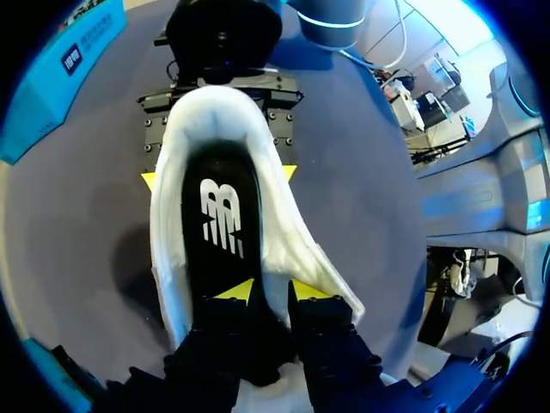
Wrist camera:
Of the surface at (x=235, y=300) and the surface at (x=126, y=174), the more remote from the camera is the surface at (x=126, y=174).
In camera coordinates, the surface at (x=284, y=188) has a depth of 10 centimetres.
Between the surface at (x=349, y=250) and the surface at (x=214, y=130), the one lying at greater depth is the surface at (x=349, y=250).
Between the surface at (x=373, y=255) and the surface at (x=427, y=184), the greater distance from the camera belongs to the surface at (x=427, y=184).
